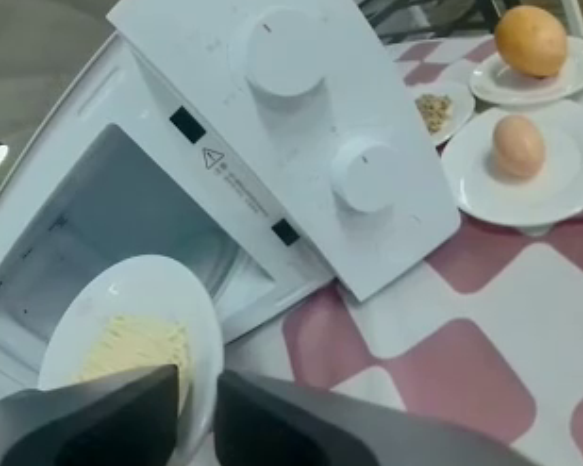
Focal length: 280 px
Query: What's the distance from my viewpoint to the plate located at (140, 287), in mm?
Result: 143 mm
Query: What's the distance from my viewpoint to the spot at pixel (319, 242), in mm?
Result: 179 mm
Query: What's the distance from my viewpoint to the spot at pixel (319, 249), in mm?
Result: 183 mm
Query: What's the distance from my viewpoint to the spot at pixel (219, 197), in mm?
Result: 182 mm
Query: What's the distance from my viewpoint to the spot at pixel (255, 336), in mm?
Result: 261 mm
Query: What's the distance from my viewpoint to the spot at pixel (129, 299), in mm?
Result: 142 mm
